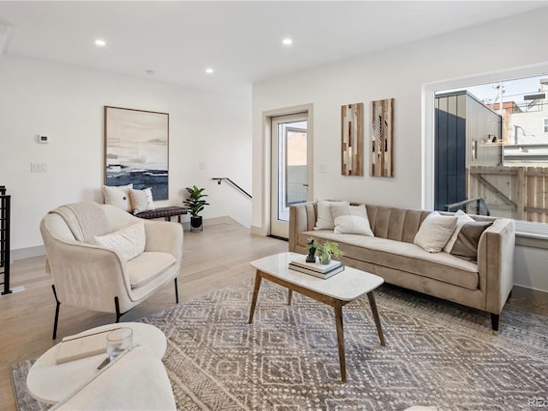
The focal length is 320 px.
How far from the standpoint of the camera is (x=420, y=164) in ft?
12.0

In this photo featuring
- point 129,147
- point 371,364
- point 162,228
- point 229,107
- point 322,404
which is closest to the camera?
point 322,404

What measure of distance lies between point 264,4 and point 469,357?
3212 millimetres

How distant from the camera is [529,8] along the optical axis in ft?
9.23

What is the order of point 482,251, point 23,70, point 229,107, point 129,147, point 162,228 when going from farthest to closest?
point 229,107 > point 129,147 > point 23,70 > point 162,228 > point 482,251

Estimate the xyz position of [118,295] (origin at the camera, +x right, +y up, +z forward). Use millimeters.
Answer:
(-1029, -597, 2147)

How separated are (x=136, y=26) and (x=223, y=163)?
348 cm

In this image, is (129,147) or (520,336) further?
(129,147)

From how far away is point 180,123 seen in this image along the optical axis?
5982 millimetres

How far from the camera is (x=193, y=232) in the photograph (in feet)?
19.6

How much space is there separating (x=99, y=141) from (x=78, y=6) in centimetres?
241

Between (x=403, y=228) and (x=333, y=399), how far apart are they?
2.28 meters

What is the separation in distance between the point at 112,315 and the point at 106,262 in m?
0.86

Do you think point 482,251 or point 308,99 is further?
point 308,99

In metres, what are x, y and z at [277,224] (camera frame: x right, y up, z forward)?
(0.06, -0.32, 5.52)

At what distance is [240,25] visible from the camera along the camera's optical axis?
3322mm

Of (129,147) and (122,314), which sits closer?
(122,314)

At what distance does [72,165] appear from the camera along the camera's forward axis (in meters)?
4.79

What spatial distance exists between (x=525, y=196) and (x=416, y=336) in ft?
6.34

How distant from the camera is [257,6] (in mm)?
2911

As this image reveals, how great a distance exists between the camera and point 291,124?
5.27 meters

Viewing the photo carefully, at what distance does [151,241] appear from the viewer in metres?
2.98

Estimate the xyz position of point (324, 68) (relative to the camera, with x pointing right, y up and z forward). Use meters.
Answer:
(0.72, 1.93, 4.52)
